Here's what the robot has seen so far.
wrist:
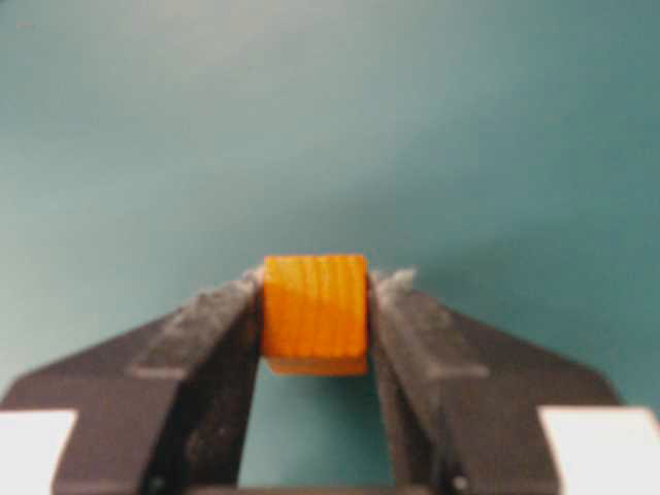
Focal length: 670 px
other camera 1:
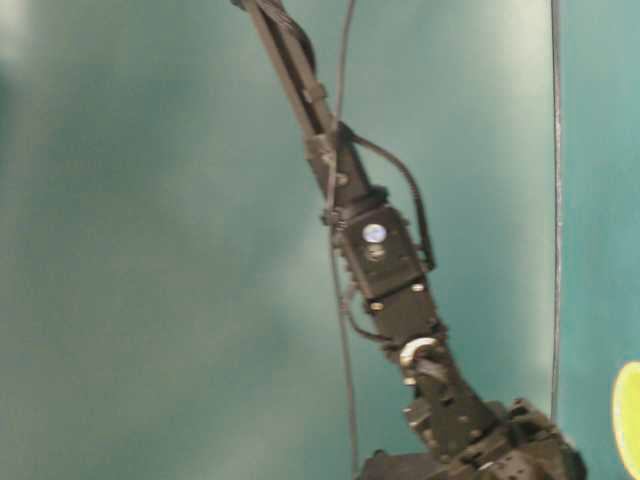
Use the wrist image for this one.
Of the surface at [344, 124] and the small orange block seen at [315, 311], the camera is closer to the small orange block seen at [315, 311].
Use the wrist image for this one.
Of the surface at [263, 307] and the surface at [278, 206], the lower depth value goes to the surface at [263, 307].
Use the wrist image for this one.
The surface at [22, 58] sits 18.6 cm from the camera.
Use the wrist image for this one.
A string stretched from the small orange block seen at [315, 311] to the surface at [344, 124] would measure 6.2 cm.
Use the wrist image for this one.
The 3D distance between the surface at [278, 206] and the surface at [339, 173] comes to 1.8 cm.
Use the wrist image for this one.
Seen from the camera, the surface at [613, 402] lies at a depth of 8.1 cm.
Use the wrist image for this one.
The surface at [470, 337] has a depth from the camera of 10.5 cm.
